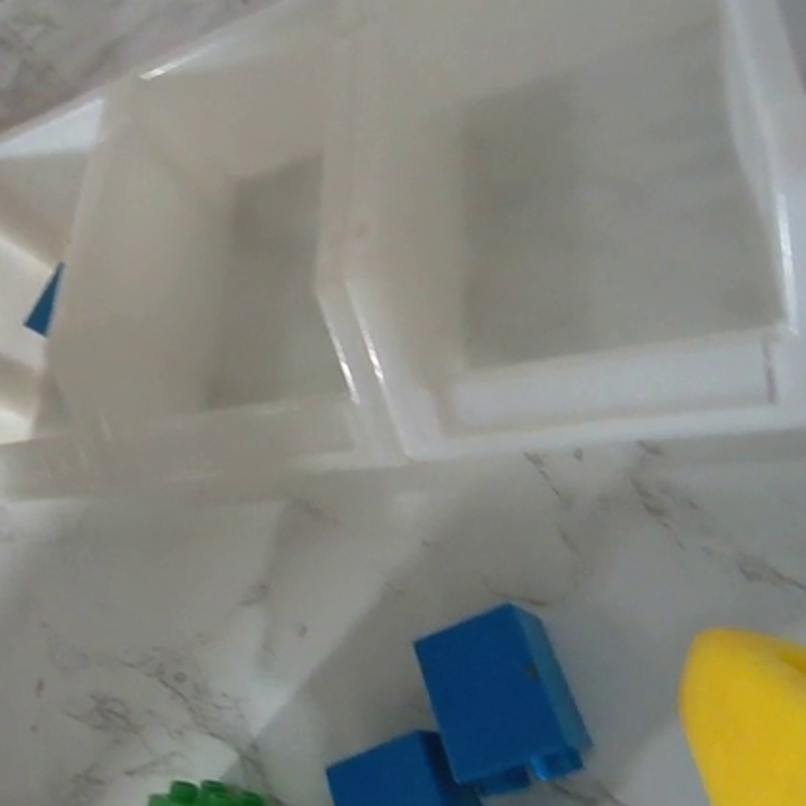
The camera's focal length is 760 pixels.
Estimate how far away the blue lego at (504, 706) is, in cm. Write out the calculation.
Actual size ≈ 4.7 cm
Endpoints: (475, 618), (529, 781)
Size in pixels = √((529 - 475)² + (781 - 618)²) = 172 px
Distance = focal length × actual size / size in pixels = 760 × 4.7 / 172 = 20.8 cm
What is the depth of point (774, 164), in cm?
17.6
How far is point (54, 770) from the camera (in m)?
0.308
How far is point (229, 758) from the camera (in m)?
0.271
